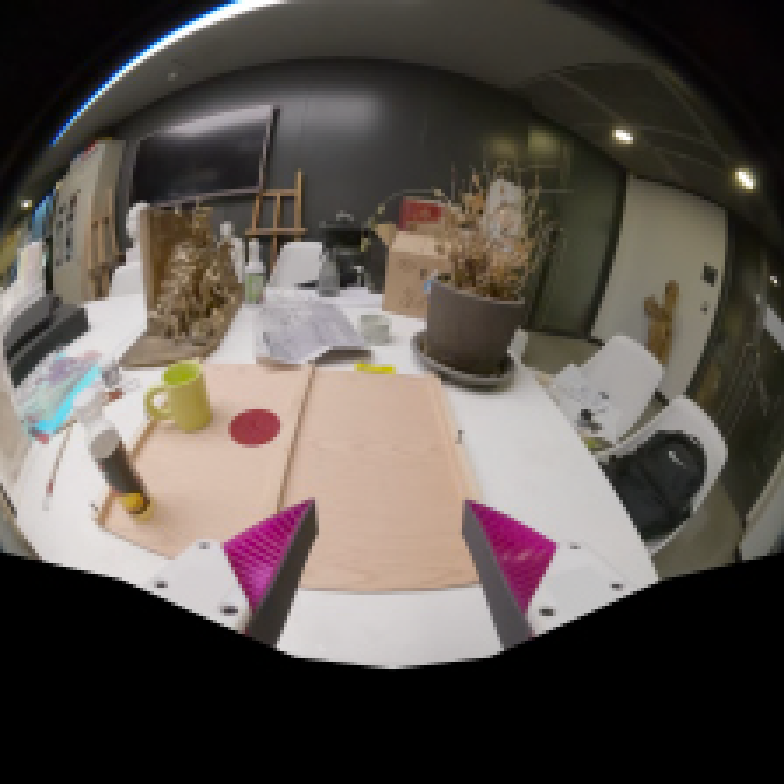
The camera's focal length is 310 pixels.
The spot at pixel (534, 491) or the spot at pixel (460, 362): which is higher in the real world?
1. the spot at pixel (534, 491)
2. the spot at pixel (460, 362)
2.
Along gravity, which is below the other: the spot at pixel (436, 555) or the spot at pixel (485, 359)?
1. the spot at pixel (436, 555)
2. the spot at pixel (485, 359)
1.
